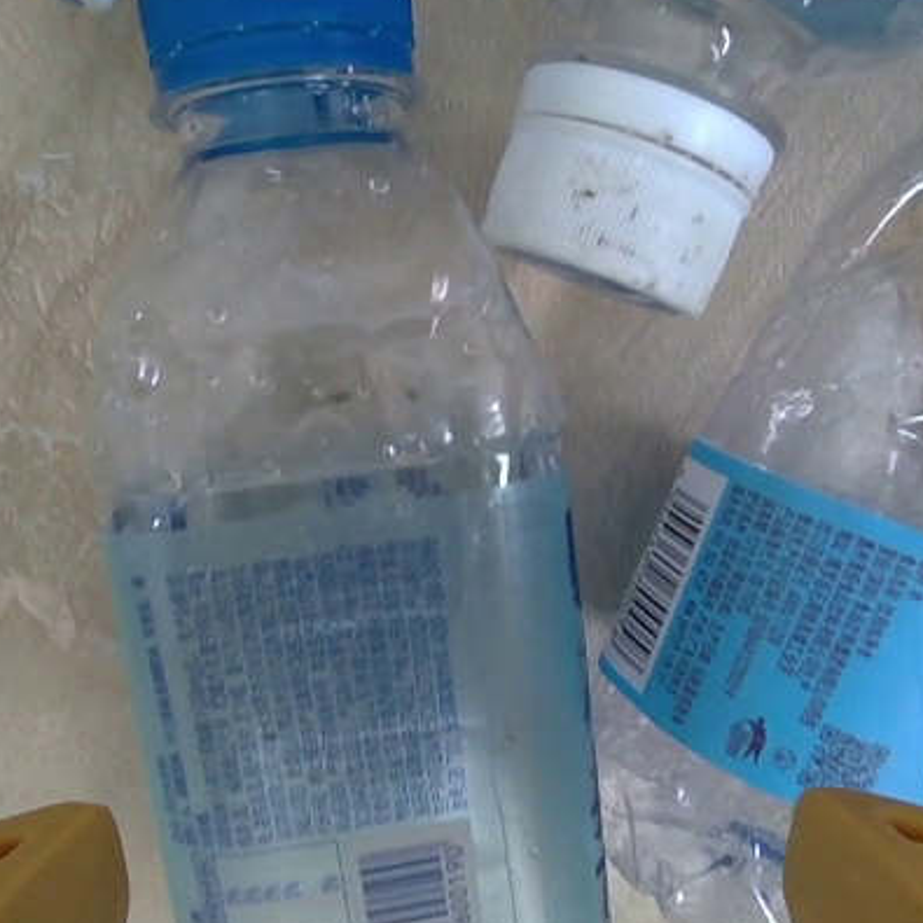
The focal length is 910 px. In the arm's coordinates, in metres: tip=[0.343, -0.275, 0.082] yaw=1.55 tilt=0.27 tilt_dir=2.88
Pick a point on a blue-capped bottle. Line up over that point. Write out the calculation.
Blue-capped bottle: at (347, 578)
Spot straight below the gripper: (441, 787)
Offset right in the picture ~ -0.010 m
Offset up in the picture ~ 0.025 m
Picture right, in the arm's axes = (cos(yaw), sin(yaw)) = (cos(1.55), sin(1.55)) = (0.021, 1.000)
Picture up, in the arm's axes = (-sin(yaw), cos(yaw)) = (-1.000, 0.021)
Move = offset right * picture right + offset up * picture up = -0.010 * (0.021, 1.000) + 0.025 * (-1.000, 0.021) = (-0.025, -0.009) m
Target = tip + move = (0.343, -0.275) + (-0.025, -0.009) = (0.318, -0.284) m
Length of the move = sqrt((-0.025)**2 + (-0.009)**2) = 0.027 m
Lined up before the move (within 0.02 m)? 0.027 >= 0.02, so no
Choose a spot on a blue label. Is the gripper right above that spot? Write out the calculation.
Blue label: at (819, 646)
Spot straight below the gripper: (441, 787)
Offset right in the picture ~ 0.047 m
Offset up in the picture ~ 0.014 m
Picture right, in the arm's axes = (cos(yaw), sin(yaw)) = (cos(1.55), sin(1.55)) = (0.021, 1.000)
Picture up, in the arm's axes = (-sin(yaw), cos(yaw)) = (-1.000, 0.021)
Move = offset right * picture right + offset up * picture up = 0.047 * (0.021, 1.000) + 0.014 * (-1.000, 0.021) = (-0.013, 0.047) m
Target = tip + move = (0.343, -0.275) + (-0.013, 0.047) = (0.330, -0.228) m
Length of the move = sqrt((-0.013)**2 + 0.047**2) = 0.049 m
Lined up (within 0.02 m)? 0.049 >= 0.02, so no
